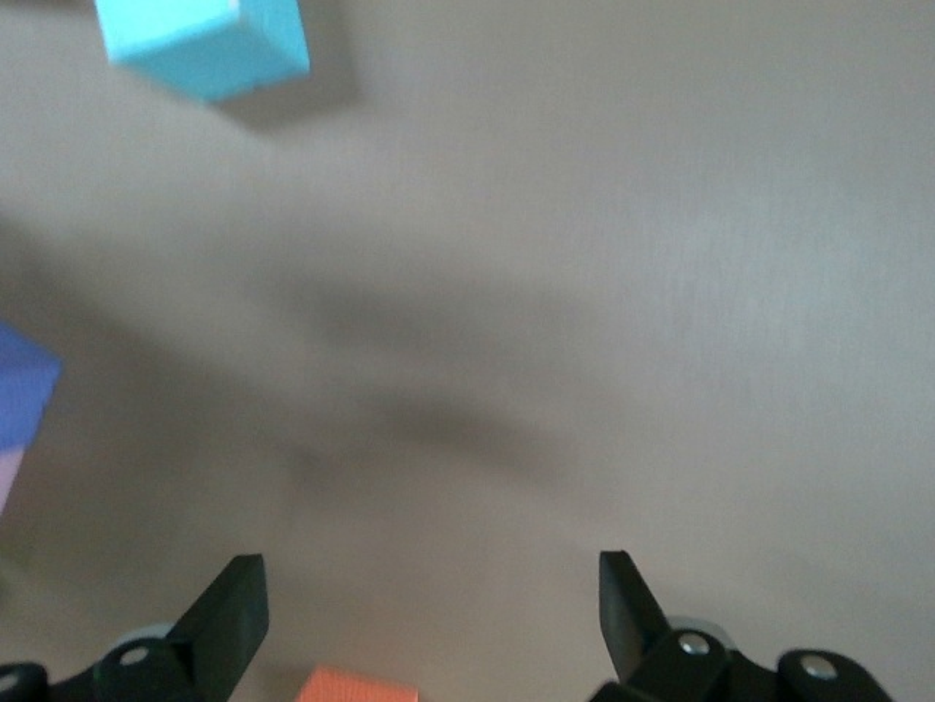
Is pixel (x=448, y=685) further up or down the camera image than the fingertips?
Pixel (x=448, y=685) is further down in the camera image.
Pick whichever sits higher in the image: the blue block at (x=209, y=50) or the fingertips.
In the image, the blue block at (x=209, y=50) appears higher than the fingertips.
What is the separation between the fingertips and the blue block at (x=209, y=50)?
Around 0.227 m, I'd say.
